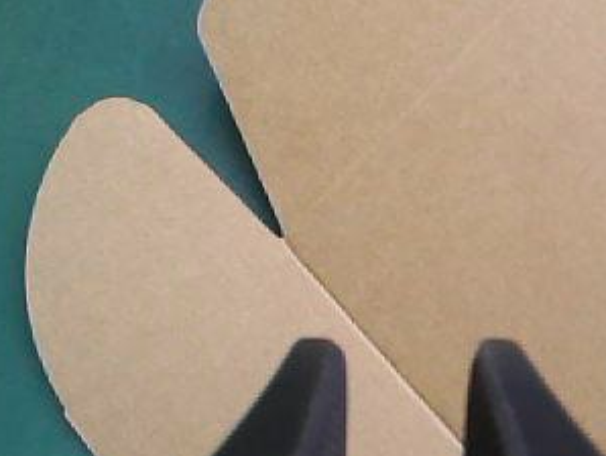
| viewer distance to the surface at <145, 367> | 37.3 centimetres. |
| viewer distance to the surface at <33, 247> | 40.3 centimetres. |
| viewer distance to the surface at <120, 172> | 40.2 centimetres. |
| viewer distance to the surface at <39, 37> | 44.4 centimetres. |
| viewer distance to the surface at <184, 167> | 39.5 centimetres. |
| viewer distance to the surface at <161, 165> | 39.8 centimetres. |
